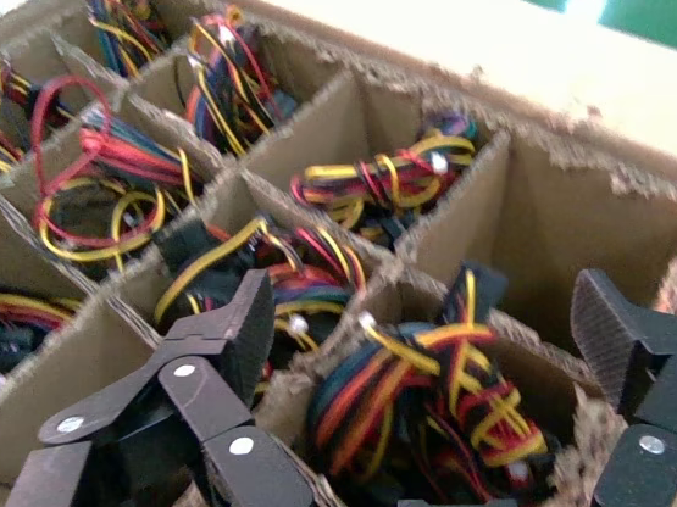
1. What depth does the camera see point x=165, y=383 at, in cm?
about 10.2 cm
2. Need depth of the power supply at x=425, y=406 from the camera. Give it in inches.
about 8.1 in
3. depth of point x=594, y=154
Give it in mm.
about 216 mm
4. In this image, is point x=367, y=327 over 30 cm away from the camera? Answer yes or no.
no
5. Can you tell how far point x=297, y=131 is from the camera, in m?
about 0.260 m
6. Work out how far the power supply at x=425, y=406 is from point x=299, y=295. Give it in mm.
about 66 mm
